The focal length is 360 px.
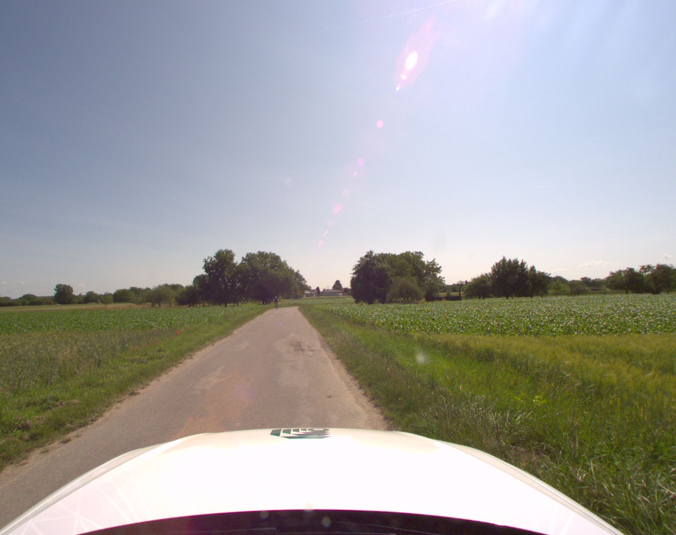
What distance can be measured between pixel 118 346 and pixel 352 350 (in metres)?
6.59

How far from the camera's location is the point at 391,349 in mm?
7720

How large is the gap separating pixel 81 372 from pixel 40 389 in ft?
4.25

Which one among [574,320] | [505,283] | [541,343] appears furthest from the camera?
[505,283]

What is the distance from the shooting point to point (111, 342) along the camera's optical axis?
9690 mm

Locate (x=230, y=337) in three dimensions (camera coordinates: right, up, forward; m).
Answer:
(-4.23, -2.68, 13.29)

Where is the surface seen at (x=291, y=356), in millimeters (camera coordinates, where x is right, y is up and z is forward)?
(-1187, -2175, 8634)

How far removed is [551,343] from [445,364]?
200 inches

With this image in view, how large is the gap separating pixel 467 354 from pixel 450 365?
1979mm

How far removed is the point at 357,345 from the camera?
338 inches

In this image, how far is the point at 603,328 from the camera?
18.8m

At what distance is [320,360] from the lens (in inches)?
319

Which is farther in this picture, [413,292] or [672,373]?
[413,292]

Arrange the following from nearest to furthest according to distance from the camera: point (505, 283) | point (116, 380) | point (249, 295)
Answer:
point (116, 380) → point (249, 295) → point (505, 283)

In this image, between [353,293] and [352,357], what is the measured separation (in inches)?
2390

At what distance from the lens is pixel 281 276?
75388mm

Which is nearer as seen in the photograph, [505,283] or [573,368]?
[573,368]

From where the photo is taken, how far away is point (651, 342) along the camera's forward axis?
33.9 feet

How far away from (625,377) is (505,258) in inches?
3361

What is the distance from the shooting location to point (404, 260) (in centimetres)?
7163

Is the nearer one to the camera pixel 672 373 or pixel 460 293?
pixel 672 373

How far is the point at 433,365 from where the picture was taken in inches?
256

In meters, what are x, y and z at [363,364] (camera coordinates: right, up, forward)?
(0.44, -1.82, 6.80)
